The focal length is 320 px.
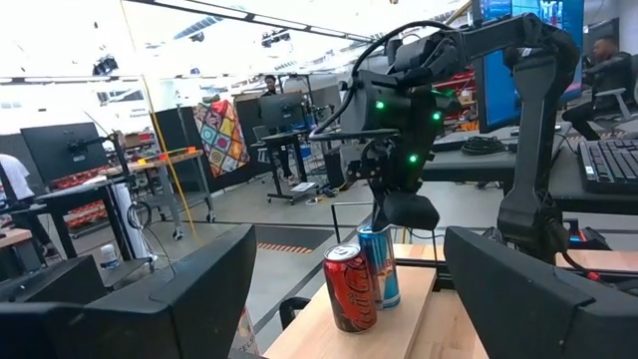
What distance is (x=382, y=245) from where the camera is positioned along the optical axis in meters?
0.496

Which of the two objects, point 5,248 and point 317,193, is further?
point 317,193

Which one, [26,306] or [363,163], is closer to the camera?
[26,306]

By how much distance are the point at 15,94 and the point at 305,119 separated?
13.166 ft

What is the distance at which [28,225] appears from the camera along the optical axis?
2.562 m

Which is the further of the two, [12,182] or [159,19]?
[159,19]

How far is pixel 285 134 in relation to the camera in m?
4.595

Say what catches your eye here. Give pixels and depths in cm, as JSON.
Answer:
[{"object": "shelf", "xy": [424, 298], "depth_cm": 52.9}]

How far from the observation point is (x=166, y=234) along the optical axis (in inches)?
166.05

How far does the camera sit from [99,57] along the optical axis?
4927 millimetres

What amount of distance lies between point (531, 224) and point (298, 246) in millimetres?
2717

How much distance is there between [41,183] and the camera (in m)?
2.628

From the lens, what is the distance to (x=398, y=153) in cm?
41.1

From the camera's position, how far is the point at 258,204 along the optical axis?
4813mm

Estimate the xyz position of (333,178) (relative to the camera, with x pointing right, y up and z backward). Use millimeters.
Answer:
(169, 65, -4751)

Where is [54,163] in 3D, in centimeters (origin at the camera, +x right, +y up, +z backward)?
(-210.4, 15.3, -251.1)

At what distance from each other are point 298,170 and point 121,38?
3494 millimetres

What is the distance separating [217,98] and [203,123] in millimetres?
561
